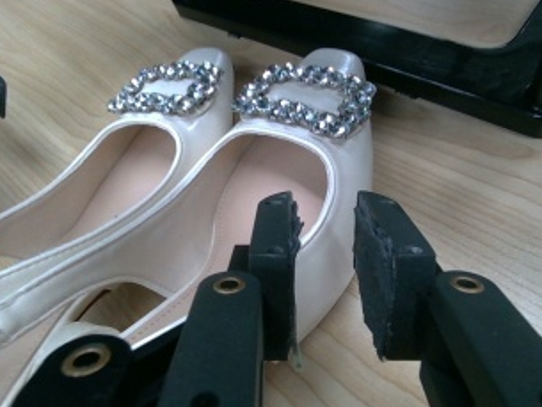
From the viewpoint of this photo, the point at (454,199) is 0.162m away.
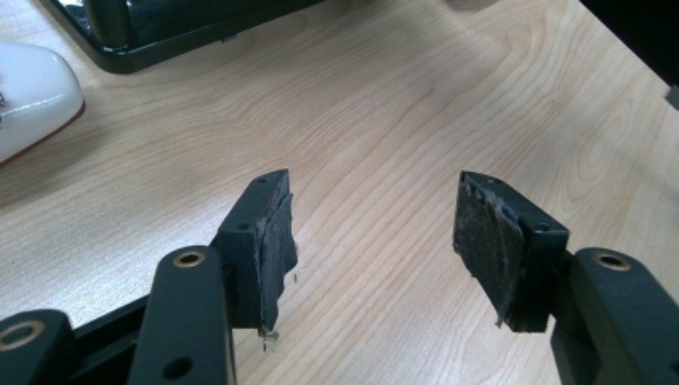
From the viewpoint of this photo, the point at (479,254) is 0.092m away.
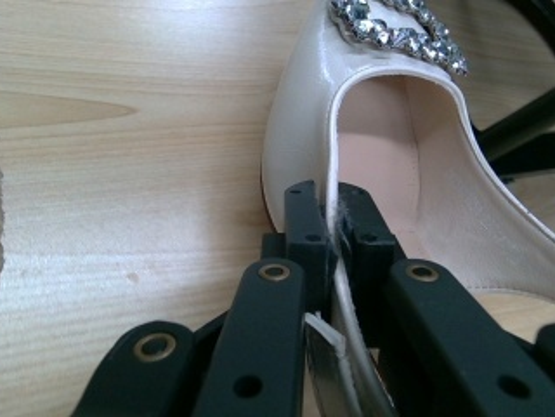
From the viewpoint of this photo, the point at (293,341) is 0.057m away.
